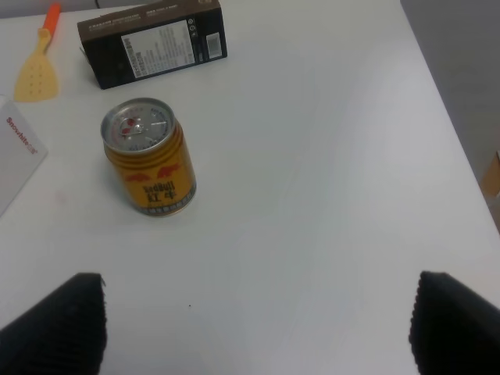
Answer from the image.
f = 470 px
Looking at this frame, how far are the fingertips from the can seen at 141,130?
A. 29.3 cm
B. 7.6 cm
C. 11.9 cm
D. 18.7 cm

A.

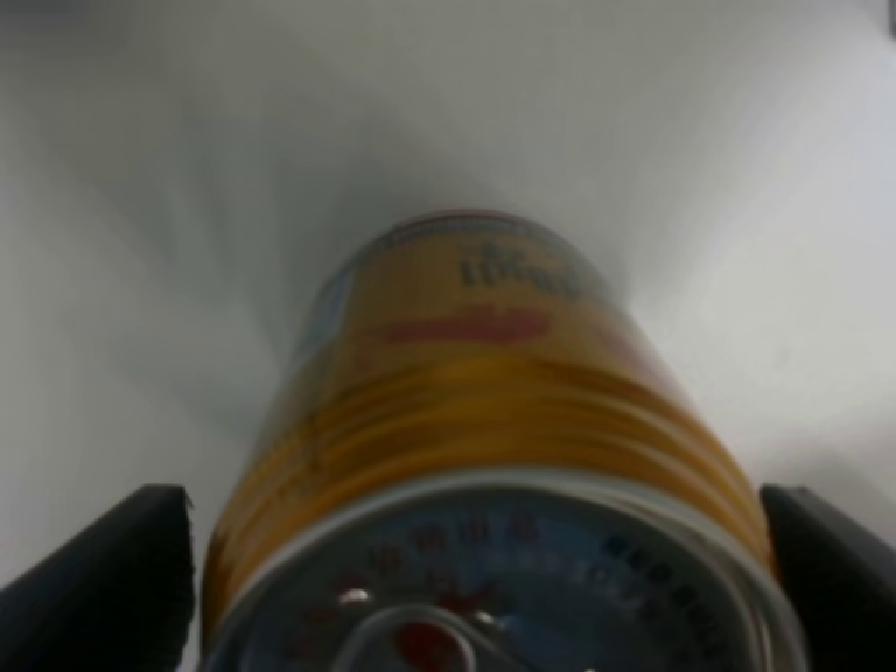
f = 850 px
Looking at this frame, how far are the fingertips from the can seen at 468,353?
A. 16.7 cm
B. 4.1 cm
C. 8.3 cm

B.

